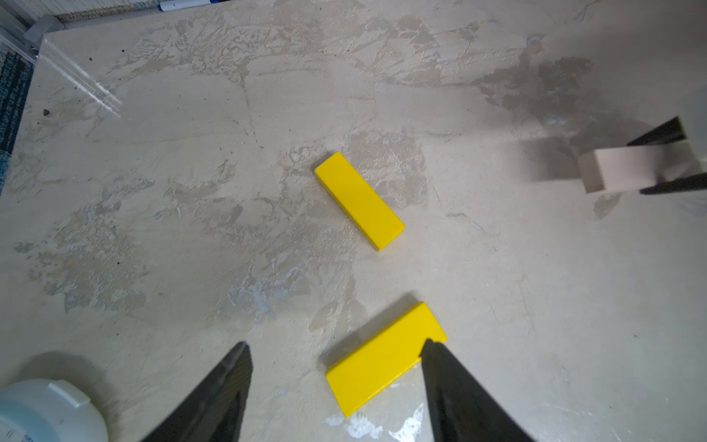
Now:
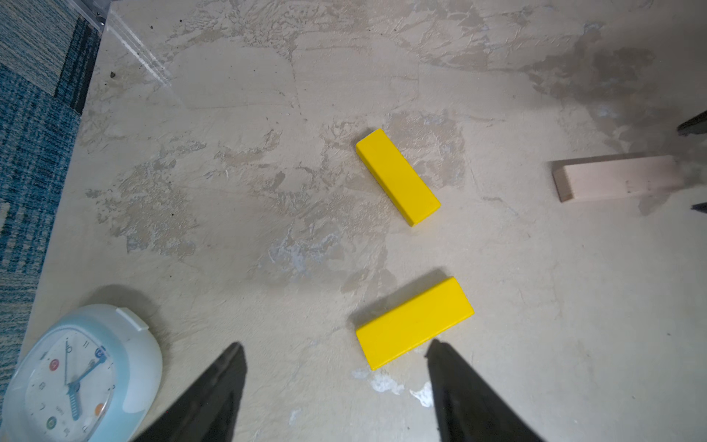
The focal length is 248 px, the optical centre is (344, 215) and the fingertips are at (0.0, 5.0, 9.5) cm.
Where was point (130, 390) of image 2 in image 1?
out of view
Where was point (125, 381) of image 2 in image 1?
out of view
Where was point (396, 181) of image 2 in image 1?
[358, 205]
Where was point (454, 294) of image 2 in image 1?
[426, 320]
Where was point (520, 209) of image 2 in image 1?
[484, 223]
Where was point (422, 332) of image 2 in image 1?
[396, 366]
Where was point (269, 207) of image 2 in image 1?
[227, 244]
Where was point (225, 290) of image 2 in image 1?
[180, 343]
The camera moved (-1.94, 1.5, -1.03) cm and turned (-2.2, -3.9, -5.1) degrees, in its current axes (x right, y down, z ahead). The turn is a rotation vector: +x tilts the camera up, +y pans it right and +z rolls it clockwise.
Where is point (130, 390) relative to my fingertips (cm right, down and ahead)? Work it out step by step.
Same point in image 1: out of view, so can't triangulate
Estimated depth ≈ 18.1 cm
Right of the camera ≈ -15.6 cm
Down from the camera ≈ 12.0 cm
Offset = (right, down, depth) - fingertips = (-15.6, 12.0, 18.1) - (0.0, 5.0, 9.5) = (-15.6, 7.0, 8.6) cm
Is that point where the fingertips would close? no
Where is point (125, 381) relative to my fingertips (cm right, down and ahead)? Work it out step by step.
Same point in image 1: out of view, so can't triangulate
Estimated depth ≈ 18.0 cm
Right of the camera ≈ -16.0 cm
Down from the camera ≈ 11.3 cm
Offset = (right, down, depth) - fingertips = (-16.0, 11.3, 18.0) - (0.0, 5.0, 9.5) = (-16.0, 6.3, 8.5) cm
Is that point where the fingertips would close? no
